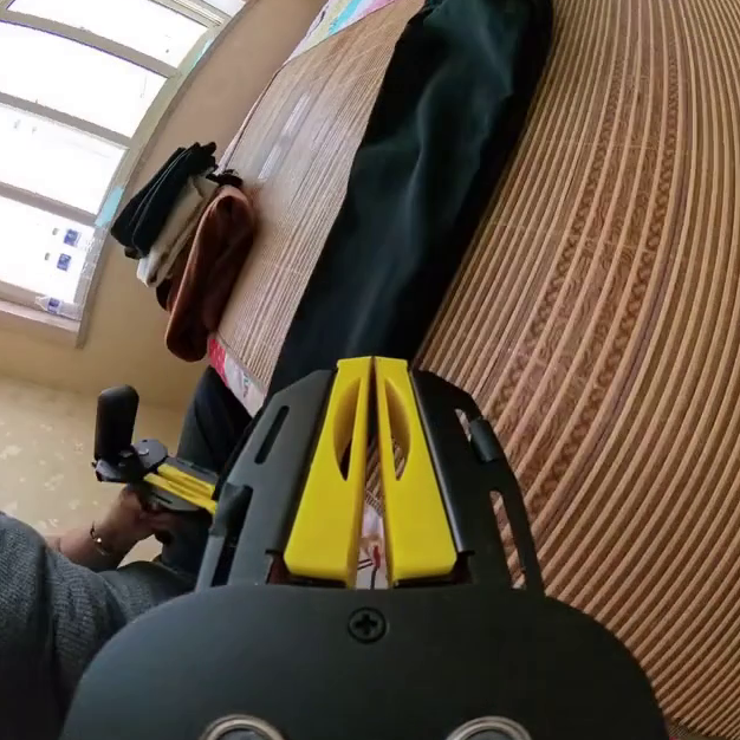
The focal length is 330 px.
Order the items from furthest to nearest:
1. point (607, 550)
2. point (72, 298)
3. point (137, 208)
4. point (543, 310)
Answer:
1. point (72, 298)
2. point (137, 208)
3. point (543, 310)
4. point (607, 550)

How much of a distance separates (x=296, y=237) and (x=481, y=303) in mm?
381

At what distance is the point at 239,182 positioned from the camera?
78.8 centimetres

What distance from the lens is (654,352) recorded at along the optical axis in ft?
0.521

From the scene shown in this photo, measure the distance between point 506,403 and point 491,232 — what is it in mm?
147

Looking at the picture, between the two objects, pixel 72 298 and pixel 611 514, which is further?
pixel 72 298

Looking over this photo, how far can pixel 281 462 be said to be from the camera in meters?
0.078

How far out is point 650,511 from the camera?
0.476ft

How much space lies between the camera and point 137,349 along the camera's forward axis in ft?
5.319

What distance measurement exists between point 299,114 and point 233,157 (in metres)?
0.479

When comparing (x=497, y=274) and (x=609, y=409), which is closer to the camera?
(x=609, y=409)

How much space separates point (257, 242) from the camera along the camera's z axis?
2.074ft

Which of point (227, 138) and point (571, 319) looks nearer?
point (571, 319)

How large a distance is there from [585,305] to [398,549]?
211mm

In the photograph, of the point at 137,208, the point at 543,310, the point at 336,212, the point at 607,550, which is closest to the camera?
the point at 607,550

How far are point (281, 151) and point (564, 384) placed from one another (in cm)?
80.6

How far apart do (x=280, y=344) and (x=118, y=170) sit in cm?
179.5

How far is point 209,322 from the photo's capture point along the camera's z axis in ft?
2.243

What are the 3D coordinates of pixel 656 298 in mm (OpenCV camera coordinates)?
(181, -45, 161)

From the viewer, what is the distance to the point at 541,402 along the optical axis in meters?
0.210

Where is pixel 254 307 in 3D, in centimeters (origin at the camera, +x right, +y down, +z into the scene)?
(-20.6, -11.0, 56.7)

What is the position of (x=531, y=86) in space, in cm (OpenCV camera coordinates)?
(16.4, -28.5, 23.9)

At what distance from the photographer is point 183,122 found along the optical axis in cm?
129.3
